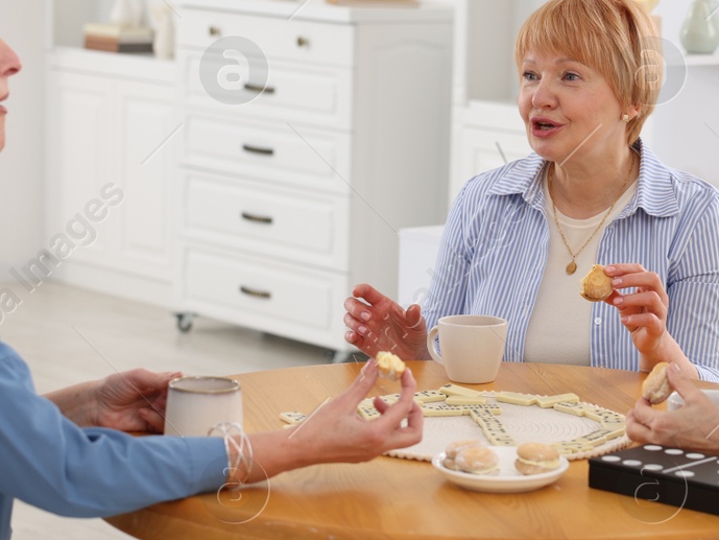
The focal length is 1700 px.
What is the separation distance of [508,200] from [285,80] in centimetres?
311

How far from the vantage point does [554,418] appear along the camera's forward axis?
80.7 inches

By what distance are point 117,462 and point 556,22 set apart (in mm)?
1142

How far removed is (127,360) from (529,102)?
3.32 m

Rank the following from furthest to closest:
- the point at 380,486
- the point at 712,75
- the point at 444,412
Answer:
1. the point at 712,75
2. the point at 444,412
3. the point at 380,486

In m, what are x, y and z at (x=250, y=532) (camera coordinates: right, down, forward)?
(-0.10, 0.25, 1.61)

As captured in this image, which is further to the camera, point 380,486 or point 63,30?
point 63,30

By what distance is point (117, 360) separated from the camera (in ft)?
18.5

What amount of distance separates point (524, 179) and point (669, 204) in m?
0.23

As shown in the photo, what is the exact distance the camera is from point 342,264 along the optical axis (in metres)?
5.59

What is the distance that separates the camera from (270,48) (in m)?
5.67

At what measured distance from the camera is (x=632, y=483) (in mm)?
1712

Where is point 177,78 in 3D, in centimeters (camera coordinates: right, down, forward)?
(-64, -68, 610)

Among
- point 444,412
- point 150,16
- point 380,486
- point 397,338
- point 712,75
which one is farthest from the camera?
point 150,16

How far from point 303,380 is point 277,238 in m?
3.53

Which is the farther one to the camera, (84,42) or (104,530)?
(84,42)

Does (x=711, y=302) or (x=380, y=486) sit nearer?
(x=380, y=486)

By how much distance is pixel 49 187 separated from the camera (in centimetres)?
718

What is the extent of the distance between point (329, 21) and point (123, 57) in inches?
58.4

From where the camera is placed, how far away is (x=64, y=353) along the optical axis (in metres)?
5.76

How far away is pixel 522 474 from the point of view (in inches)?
68.5

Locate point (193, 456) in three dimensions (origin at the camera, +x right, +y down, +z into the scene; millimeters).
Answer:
(-163, 184, 1686)

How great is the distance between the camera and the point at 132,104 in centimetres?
668
